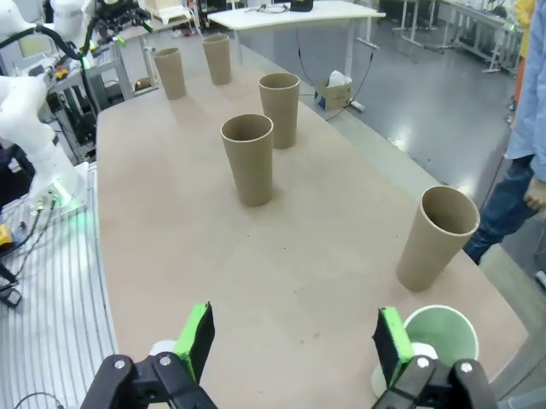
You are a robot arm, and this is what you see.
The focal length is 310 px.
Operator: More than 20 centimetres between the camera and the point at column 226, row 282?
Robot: Yes
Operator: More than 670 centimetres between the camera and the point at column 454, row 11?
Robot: No
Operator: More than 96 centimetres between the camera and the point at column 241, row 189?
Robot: No
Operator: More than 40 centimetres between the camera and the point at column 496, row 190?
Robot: Yes
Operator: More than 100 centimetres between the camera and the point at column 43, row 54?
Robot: Yes
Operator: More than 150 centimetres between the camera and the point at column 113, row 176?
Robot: No
